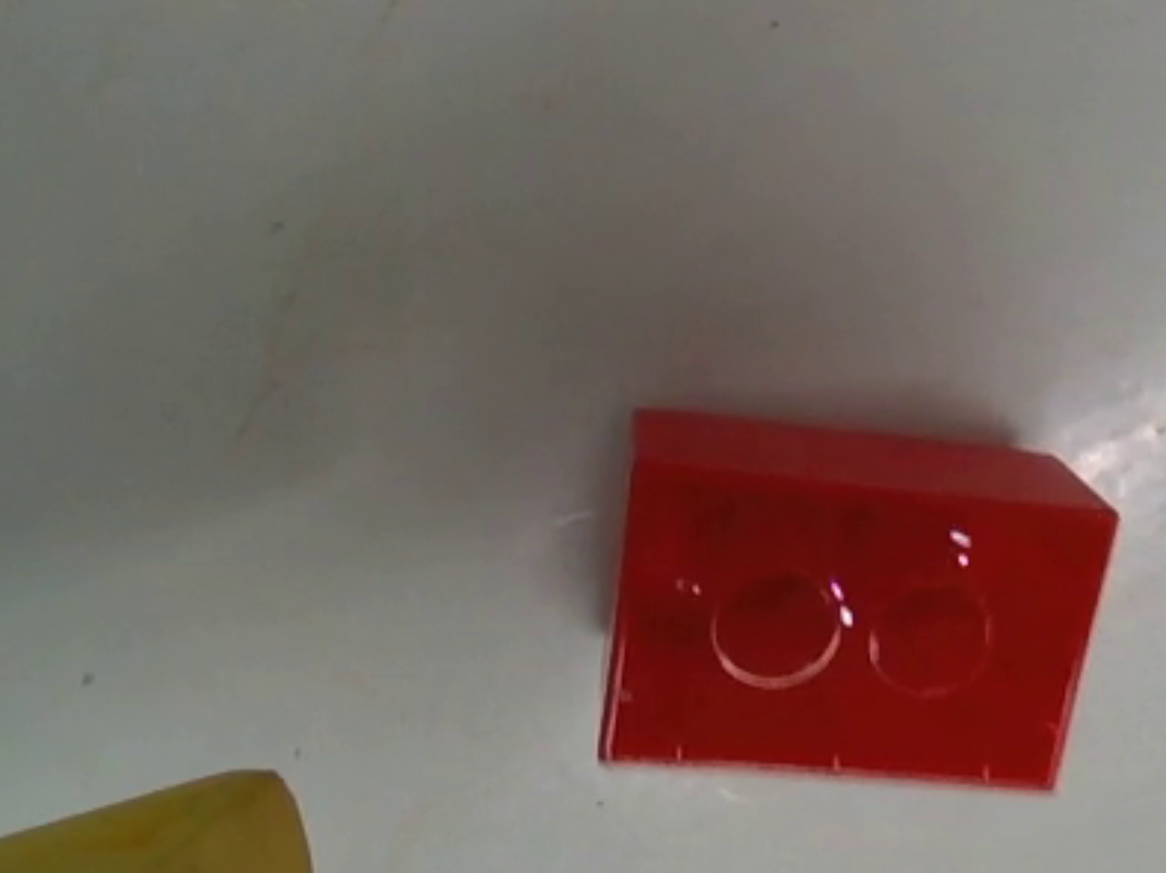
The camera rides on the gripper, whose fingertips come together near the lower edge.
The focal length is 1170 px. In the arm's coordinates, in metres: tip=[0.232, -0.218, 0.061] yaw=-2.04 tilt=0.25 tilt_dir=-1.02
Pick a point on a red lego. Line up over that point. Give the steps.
Red lego: at (850, 605)
Where the gripper would land: (748, 698)
Gap right in the image ~ 0.010 m
Gap up in the image ~ 0.009 m
Image right, in the arm's axes = (cos(yaw), sin(yaw)) = (cos(-2.04), sin(-2.04)) = (-0.452, -0.892)
Image up, in the arm's axes = (-sin(yaw), cos(yaw)) = (0.892, -0.452)
Move = gap right * image right + gap up * image up = 0.010 * (-0.452, -0.892) + 0.009 * (0.892, -0.452) = (0.004, -0.013) m
New position = tip + move = (0.232, -0.218) + (0.004, -0.013) = (0.236, -0.231) m
Length of the move = sqrt(0.004**2 + (-0.013)**2) = 0.014 m
Lined up already (within 0.02 m)? 0.014 < 0.02, so yes
